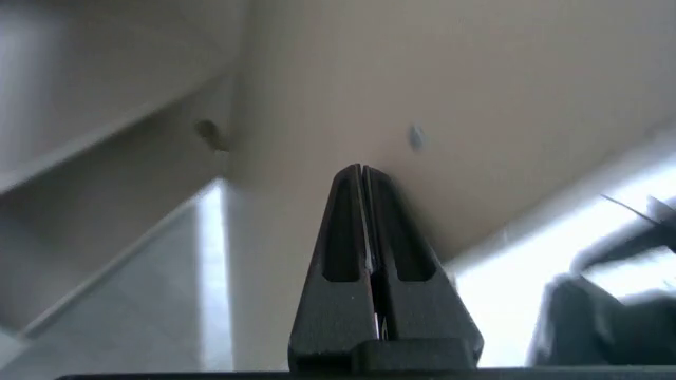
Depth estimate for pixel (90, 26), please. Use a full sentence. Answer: Pixel (90, 26) is at a depth of 16.4 inches.
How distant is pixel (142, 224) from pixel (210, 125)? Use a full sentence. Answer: Pixel (210, 125) and pixel (142, 224) are 7.9 inches apart.
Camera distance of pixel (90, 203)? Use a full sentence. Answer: The distance from the camera to pixel (90, 203) comes out to 21.6 inches.
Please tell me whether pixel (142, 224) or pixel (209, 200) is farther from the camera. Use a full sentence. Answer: Of pixel (142, 224) and pixel (209, 200), the one farther from the camera is pixel (209, 200).
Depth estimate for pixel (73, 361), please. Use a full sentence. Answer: Pixel (73, 361) lies at roughly 21.8 inches from the camera.
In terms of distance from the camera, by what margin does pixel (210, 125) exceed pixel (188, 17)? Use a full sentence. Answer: The distance from the camera to pixel (210, 125) exceeds that to pixel (188, 17) by 4.6 inches.
